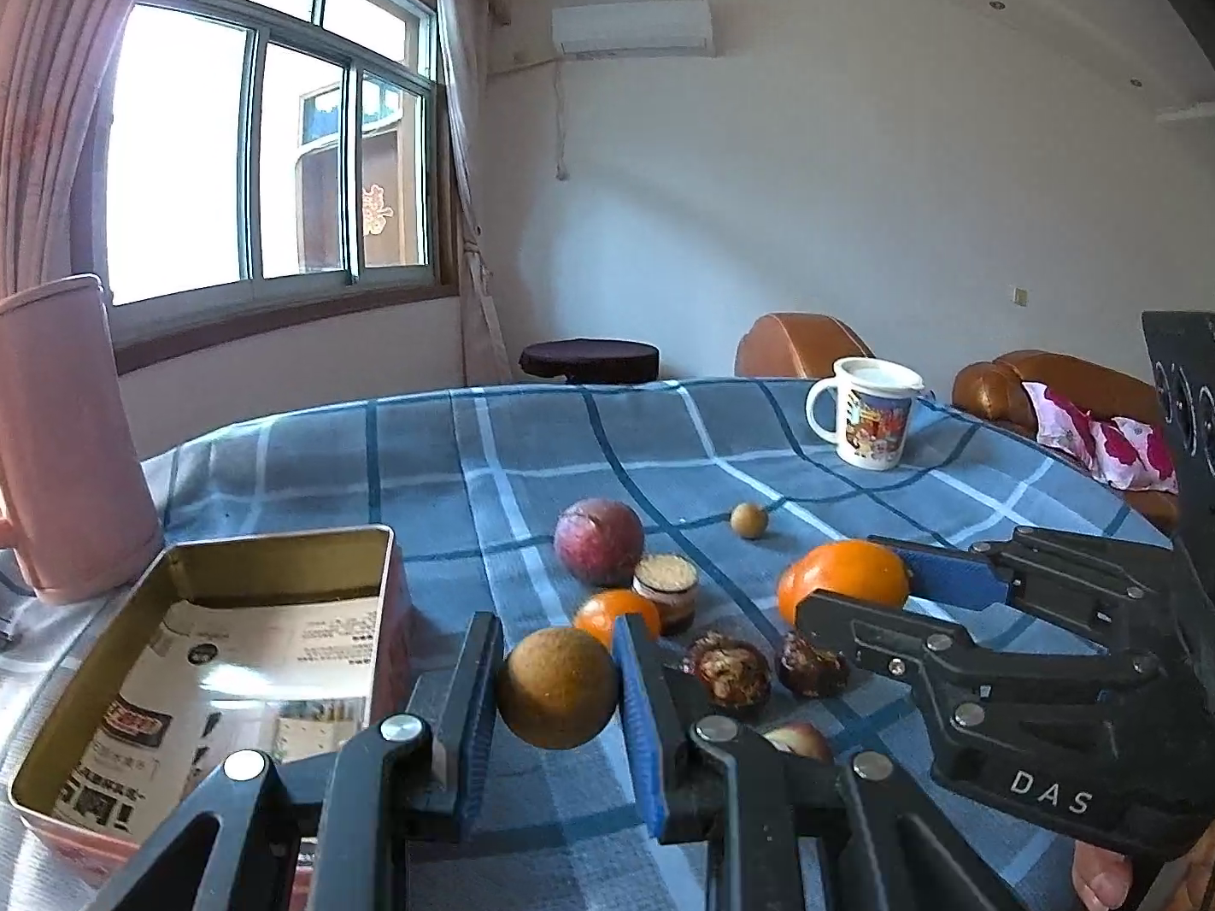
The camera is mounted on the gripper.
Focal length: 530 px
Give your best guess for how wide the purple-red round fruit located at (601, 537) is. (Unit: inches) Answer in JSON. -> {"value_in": 2.0}
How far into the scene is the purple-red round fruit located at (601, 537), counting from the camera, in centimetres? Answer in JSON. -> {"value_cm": 28.3}
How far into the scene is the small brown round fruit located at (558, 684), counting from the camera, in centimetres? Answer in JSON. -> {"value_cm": 9.7}
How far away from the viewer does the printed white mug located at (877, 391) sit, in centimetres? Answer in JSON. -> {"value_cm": 42.8}
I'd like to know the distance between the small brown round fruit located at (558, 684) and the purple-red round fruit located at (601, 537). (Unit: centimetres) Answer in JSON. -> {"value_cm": 18.9}
